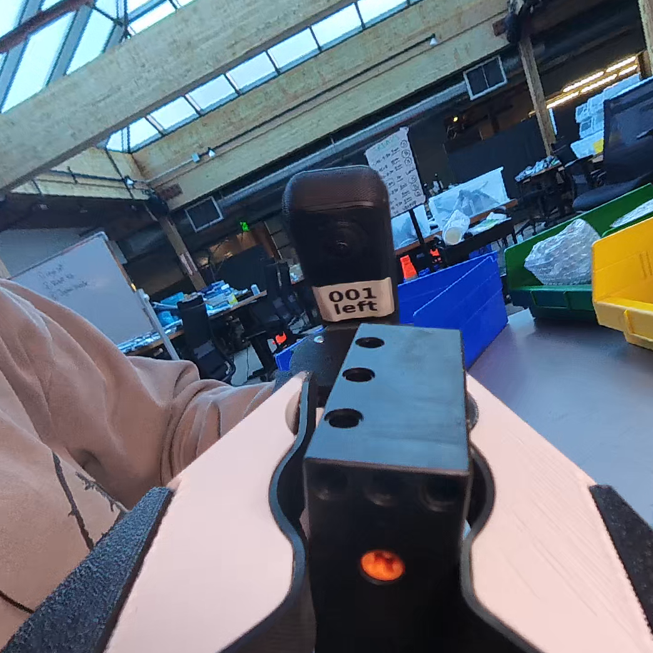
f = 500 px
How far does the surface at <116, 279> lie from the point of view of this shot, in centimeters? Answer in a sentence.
From the viewpoint of this photo, the surface at <116, 279> is 333.4 cm away.

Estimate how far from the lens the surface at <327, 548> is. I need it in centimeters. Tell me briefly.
The surface at <327, 548> sits 7.4 cm from the camera.

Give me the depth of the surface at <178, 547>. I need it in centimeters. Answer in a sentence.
The z-distance from the camera to the surface at <178, 547> is 7.8 cm.

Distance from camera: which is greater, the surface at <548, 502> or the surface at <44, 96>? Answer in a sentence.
Depth comparison of the surface at <548, 502> and the surface at <44, 96>: the farther is the surface at <44, 96>.

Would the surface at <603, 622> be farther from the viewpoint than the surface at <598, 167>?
No

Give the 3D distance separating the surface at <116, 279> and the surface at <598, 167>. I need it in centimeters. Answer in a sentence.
The distance of the surface at <116, 279> from the surface at <598, 167> is about 354.7 cm.

